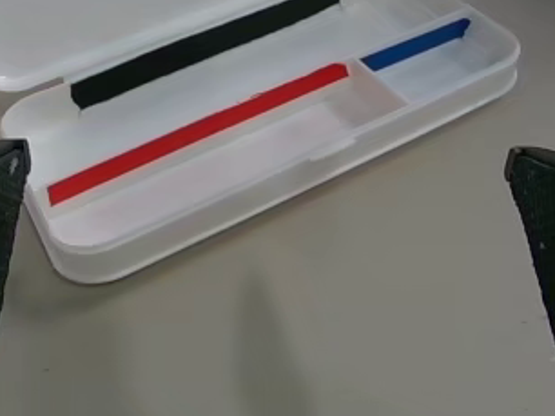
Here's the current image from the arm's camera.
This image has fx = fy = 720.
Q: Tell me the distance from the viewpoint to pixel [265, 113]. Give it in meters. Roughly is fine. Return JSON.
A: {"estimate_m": 0.28}
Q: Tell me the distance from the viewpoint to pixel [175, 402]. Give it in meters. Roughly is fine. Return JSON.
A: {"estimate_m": 0.21}
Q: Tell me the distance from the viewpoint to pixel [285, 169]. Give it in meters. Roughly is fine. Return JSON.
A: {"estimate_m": 0.24}
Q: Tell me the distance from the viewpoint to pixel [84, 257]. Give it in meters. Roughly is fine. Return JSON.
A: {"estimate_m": 0.23}
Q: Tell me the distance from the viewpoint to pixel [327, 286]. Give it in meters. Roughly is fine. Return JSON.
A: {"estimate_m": 0.23}
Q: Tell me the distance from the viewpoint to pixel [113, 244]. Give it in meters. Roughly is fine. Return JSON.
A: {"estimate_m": 0.23}
